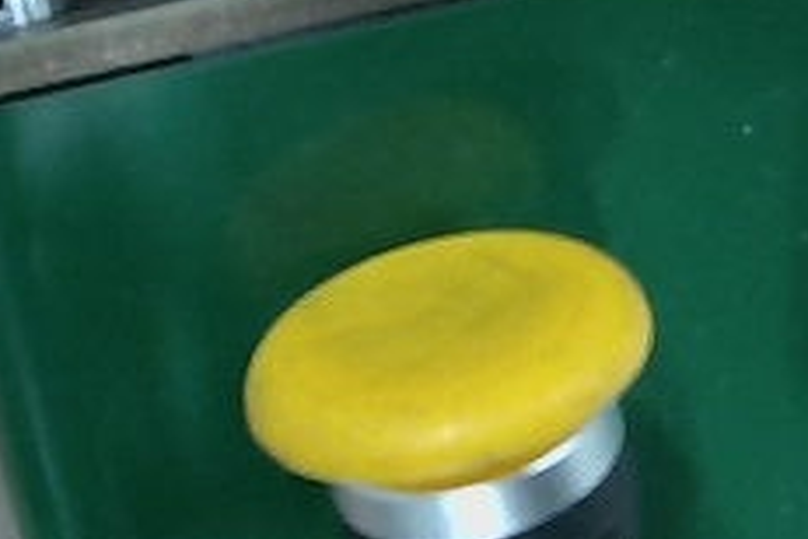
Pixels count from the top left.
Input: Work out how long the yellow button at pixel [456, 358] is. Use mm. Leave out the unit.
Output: 41
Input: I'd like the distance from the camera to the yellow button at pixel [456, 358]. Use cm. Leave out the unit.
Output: 15.7
